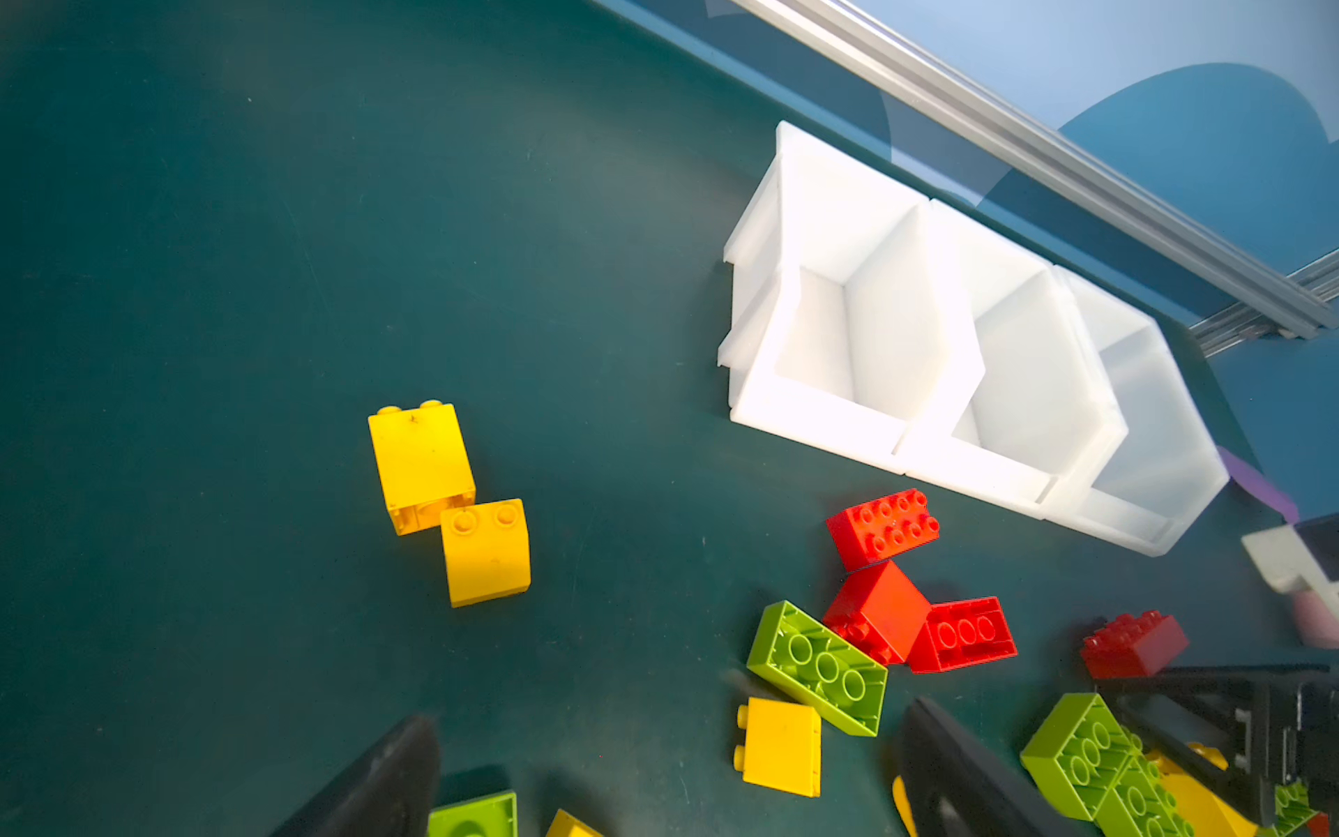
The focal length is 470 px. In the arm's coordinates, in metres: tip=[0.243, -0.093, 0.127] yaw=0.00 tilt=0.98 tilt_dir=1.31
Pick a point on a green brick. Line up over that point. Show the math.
Green brick: pixel (802, 658)
Going straight down, the gripper lands at: (551, 721)
Error right in the image ≈ 0.113 m
Error up in the image ≈ 0.023 m
Image right, in the arm's axes = (cos(yaw), sin(yaw)) = (cos(0.00), sin(0.00)) = (1.000, 0.000)
Image up, in the arm's axes = (-sin(yaw), cos(yaw)) = (0.000, 1.000)
Move = error right × image right + error up × image up = 0.113 × (1.000, 0.000) + 0.023 × (0.000, 1.000) = (0.113, 0.023) m
New position = tip + move = (0.243, -0.093) + (0.113, 0.023) = (0.356, -0.070) m
Length of the move = √(0.113² + 0.023²) = 0.115 m
Lined up already (within 0.02 m)? 0.115 ≥ 0.02, so no
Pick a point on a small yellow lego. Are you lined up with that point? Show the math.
Small yellow lego: pixel (485, 536)
Going straight down, the gripper lands at: (551, 721)
Error right in the image ≈ -0.037 m
Error up in the image ≈ 0.061 m
Image right, in the arm's axes = (cos(yaw), sin(yaw)) = (cos(0.00), sin(0.00)) = (1.000, 0.000)
Image up, in the arm's axes = (-sin(yaw), cos(yaw)) = (0.000, 1.000)
Move = error right × image right + error up × image up = -0.037 × (1.000, 0.000) + 0.061 × (0.000, 1.000) = (-0.037, 0.061) m
New position = tip + move = (0.243, -0.093) + (-0.037, 0.061) = (0.206, -0.032) m
Length of the move = √((-0.037)² + 0.061²) = 0.071 m
Lined up (within 0.02 m)? 0.071 ≥ 0.02, so no
